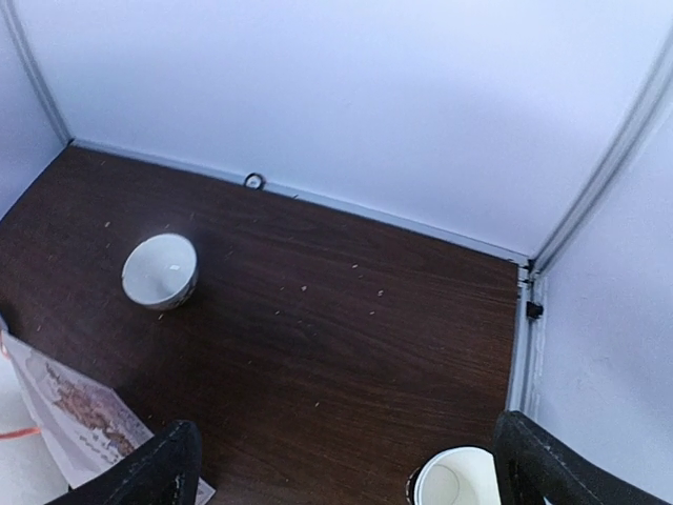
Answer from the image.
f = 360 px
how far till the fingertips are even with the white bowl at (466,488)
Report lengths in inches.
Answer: 3.6
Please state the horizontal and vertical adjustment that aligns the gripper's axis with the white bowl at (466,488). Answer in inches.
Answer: 4.4 right, 8.7 down
